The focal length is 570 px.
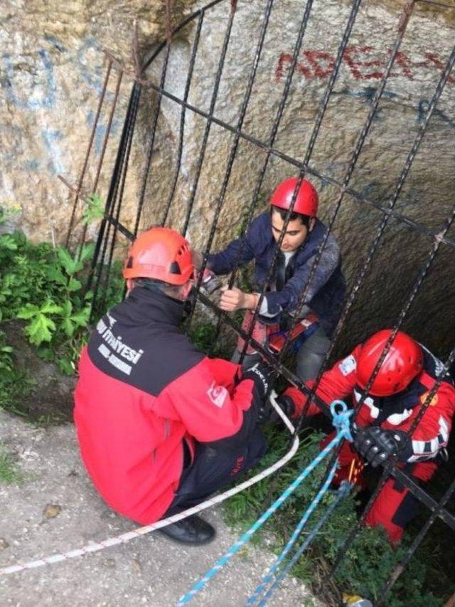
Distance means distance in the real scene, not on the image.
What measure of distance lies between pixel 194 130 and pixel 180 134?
383mm

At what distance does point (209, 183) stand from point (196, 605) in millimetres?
2596

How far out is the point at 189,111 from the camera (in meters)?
3.68

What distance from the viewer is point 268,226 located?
142 inches

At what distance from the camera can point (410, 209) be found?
4.77 m

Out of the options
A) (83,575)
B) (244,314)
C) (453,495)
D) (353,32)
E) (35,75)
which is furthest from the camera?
(453,495)

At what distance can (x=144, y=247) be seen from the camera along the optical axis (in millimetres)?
2680

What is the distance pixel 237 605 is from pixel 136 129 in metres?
2.87

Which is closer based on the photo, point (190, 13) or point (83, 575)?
point (83, 575)

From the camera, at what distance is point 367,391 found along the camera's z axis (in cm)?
240

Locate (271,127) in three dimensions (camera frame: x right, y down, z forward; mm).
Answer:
(295, -1185, 3848)

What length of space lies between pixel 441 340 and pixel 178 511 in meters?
5.29

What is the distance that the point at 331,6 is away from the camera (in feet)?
9.86

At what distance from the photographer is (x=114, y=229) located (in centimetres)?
401

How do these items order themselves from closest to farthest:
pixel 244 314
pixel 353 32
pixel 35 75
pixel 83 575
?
1. pixel 83 575
2. pixel 353 32
3. pixel 35 75
4. pixel 244 314

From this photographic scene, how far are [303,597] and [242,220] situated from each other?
252 cm

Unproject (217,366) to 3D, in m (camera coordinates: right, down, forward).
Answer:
(-0.05, 0.33, 3.00)

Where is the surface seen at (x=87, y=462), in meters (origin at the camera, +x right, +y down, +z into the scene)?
(-0.69, 0.78, 2.80)

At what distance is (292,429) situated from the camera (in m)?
2.95

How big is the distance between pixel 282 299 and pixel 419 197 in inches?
80.1

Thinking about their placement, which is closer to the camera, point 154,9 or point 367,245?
point 154,9

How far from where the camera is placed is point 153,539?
290cm

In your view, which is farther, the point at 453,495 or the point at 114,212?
the point at 453,495
